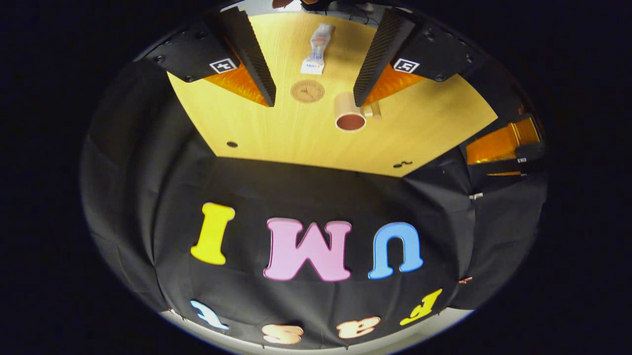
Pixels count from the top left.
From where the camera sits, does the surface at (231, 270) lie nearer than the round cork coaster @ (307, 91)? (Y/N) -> N.
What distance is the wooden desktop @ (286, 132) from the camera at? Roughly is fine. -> 57 cm.
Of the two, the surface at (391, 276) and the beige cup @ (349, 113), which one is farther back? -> The surface at (391, 276).
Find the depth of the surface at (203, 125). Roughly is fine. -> 48 cm.
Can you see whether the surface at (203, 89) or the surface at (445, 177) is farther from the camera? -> The surface at (445, 177).
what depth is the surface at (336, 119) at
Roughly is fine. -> 35 cm.
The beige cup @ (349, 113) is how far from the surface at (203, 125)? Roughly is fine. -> 54 cm.
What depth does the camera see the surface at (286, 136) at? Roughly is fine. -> 59 cm.
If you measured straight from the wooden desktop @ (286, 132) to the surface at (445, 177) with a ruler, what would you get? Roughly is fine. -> 96 cm.
